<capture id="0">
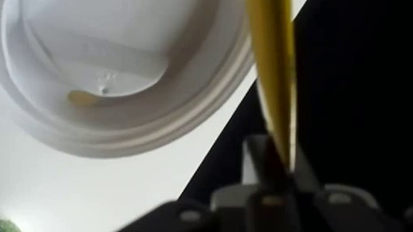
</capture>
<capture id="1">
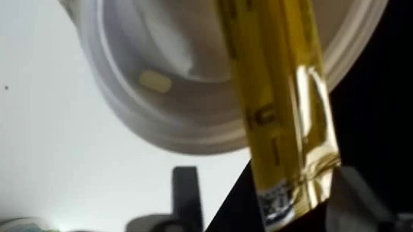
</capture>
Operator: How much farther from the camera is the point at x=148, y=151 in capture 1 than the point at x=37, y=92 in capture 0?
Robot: 138mm
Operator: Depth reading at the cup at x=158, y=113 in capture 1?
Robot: About 143mm
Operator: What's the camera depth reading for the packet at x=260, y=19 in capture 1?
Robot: About 141mm
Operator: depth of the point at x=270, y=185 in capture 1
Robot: About 155mm
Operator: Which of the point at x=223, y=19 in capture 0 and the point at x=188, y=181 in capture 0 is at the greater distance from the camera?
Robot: The point at x=188, y=181 in capture 0
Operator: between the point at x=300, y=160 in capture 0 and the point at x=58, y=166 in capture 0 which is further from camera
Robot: The point at x=58, y=166 in capture 0
